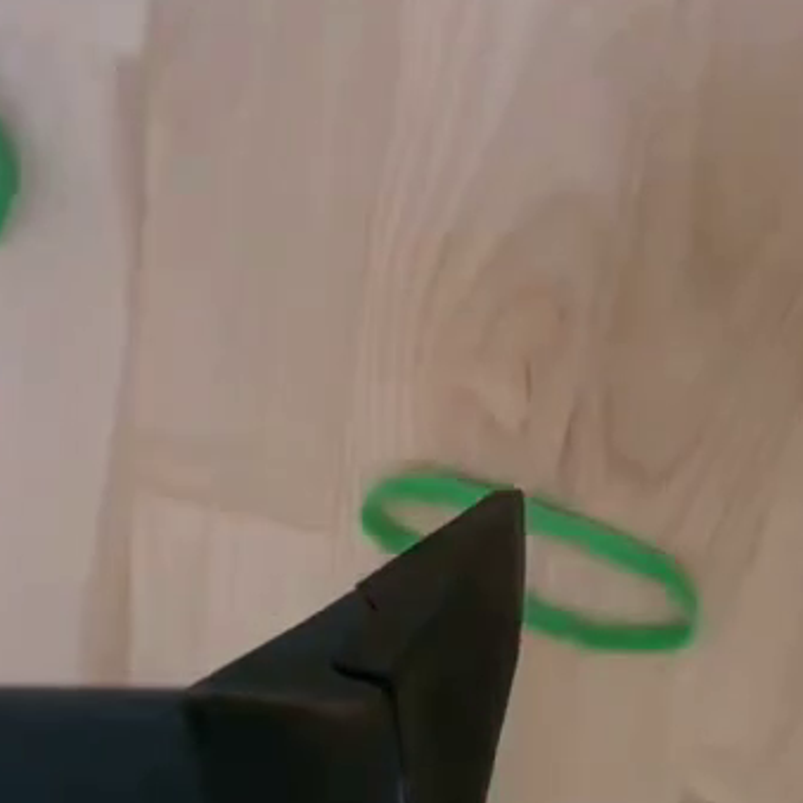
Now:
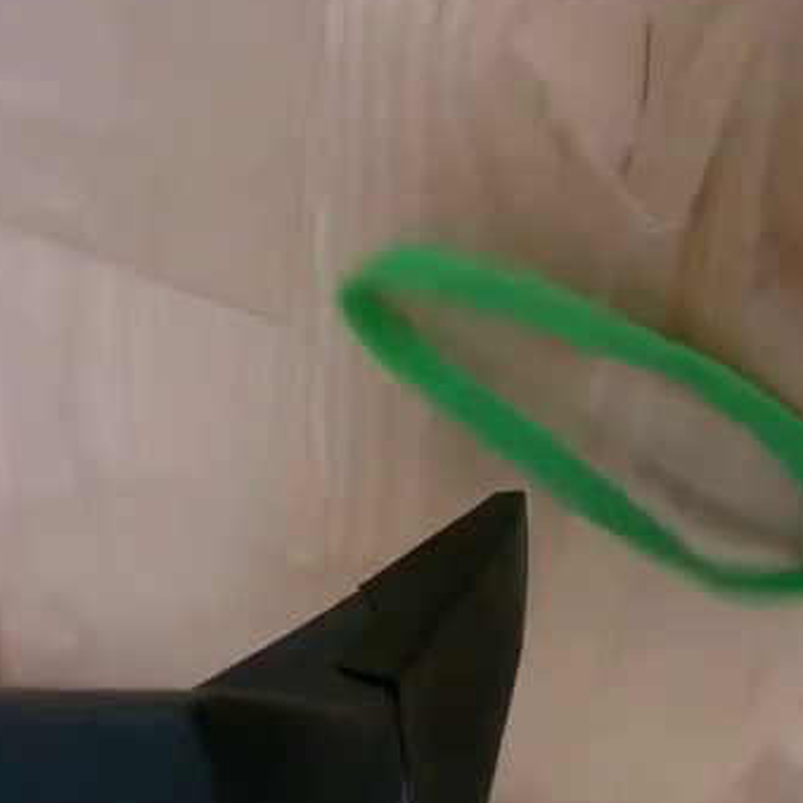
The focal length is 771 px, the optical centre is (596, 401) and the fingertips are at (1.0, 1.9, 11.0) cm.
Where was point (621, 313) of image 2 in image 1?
[534, 502]
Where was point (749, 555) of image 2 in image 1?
[634, 620]
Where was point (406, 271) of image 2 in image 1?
[403, 494]
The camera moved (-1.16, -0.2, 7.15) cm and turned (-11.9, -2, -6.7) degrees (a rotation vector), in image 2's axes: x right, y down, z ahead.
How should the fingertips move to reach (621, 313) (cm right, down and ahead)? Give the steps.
In image 1: (534, 502)
Lens distortion: small
With the camera's turn undone = (534, 502) rotated by (11.9, 2, 6.7) degrees = (559, 335)
Parallax in x = 559 - 621 = -62 px
Pixels from centre = 559 - 596 = -37 px
Depth = (focal length * move right - pixels from centre * move ahead) / parallax = (771 * (-1.16) - (-37) * 7.15) / (-62) = (-894.36 - (-264.55)) / (-62) = -629.81 / (-62) = 10.2 cm
Right of the camera = (x - centre x) * depth / focal length = (621 - 596) * 10.2 / 771 = 0.3 cm
Down from the camera = (y - centre y) * depth / focal length = (313 - 401) * 10.2 / 771 = -1.2 cm
Offset = (right, down, depth) - fingertips = (0.3, -1.2, 10.2) - (1.0, 1.9, 11.0) = (-0.7, -3.1, -0.8) cm
Would closing now pinch that exact spot? no
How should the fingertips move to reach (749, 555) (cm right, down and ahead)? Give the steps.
In image 1: (634, 620)
Lens distortion: small
With the camera's turn undone = (634, 620) rotated by (11.9, 2, 6.7) degrees = (643, 459)
Parallax in x = 643 - 749 = -106 px
Pixels from centre = 643 - 596 = 47 px
Depth = (focal length * move right - pixels from centre * move ahead) / parallax = (771 * (-1.16) - 47 * 7.15) / (-106) = (-894.36 - 336.05) / (-106) = -1230.41 / (-106) = 11.6 cm
Right of the camera = (x - centre x) * depth / focal length = (749 - 596) * 11.6 / 771 = 2.3 cm
Down from the camera = (y - centre y) * depth / focal length = (555 - 401) * 11.6 / 771 = 2.3 cm
Offset = (right, down, depth) - fingertips = (2.3, 2.3, 11.6) - (1.0, 1.9, 11.0) = (1.3, 0.4, 0.6) cm
Would closing now pinch that exact spot? yes
